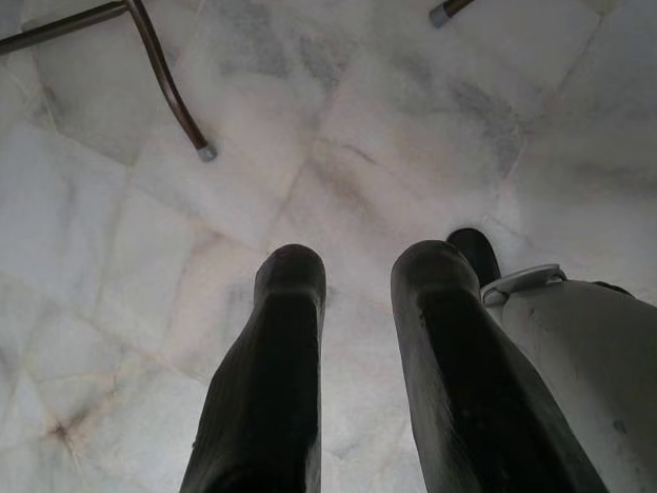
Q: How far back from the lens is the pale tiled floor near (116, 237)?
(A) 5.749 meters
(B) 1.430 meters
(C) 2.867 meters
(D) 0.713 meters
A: D
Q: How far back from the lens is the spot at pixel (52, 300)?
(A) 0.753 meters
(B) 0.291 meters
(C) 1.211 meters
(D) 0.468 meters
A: A
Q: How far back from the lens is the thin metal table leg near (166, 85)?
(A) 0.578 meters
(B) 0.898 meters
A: A
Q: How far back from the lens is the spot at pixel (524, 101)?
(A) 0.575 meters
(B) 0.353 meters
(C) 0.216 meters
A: A
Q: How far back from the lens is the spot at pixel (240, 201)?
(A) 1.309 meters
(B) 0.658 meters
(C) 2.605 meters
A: B
